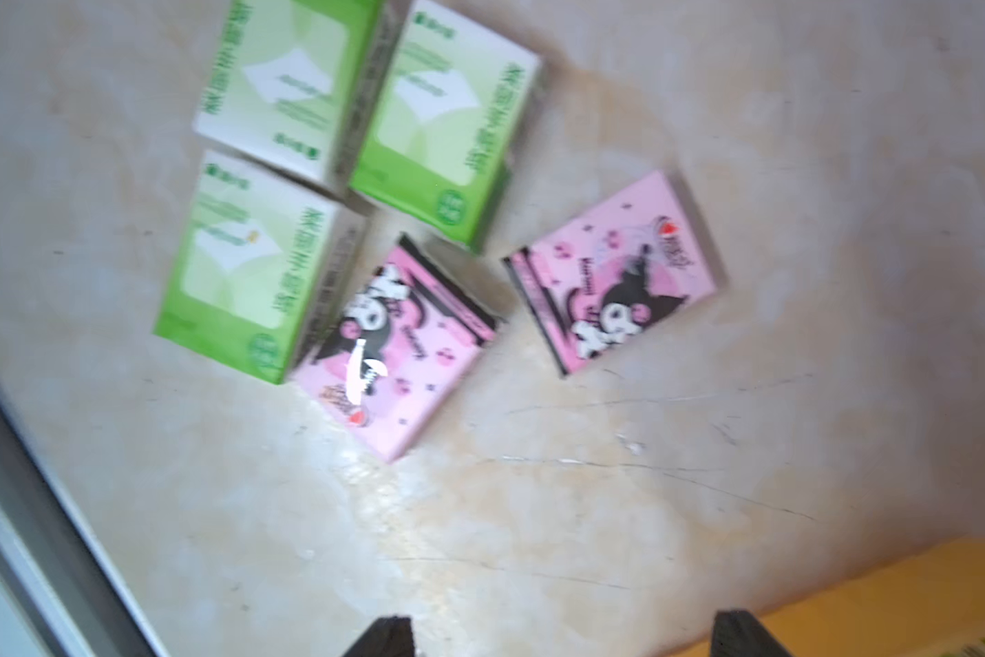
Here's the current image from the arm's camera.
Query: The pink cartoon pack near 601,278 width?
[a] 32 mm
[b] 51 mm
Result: b
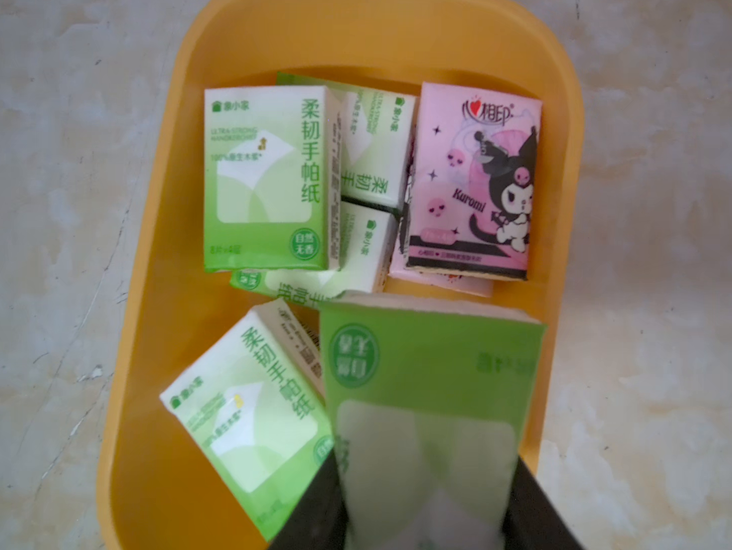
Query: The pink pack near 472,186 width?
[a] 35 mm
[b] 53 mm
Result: b
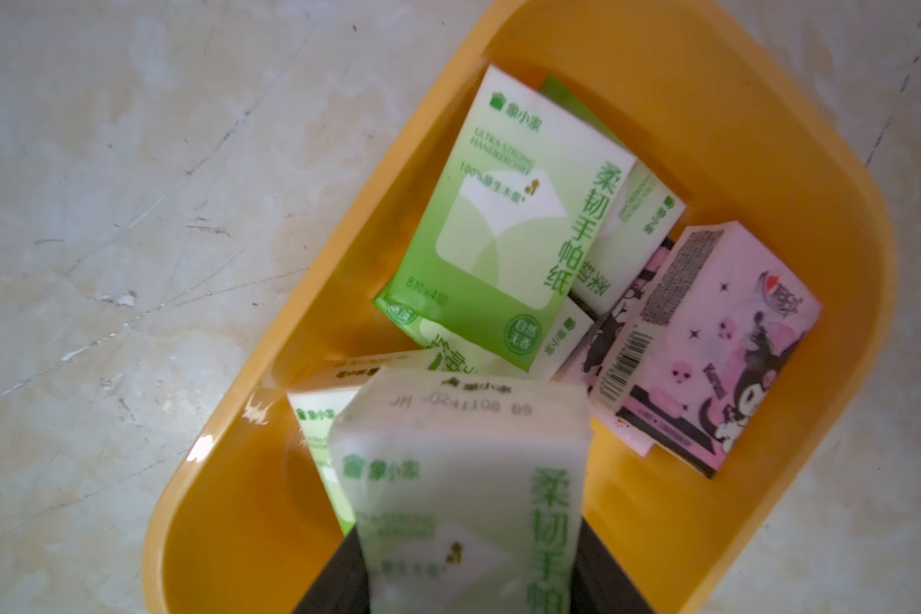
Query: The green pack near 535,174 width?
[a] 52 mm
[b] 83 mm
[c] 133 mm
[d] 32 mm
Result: a
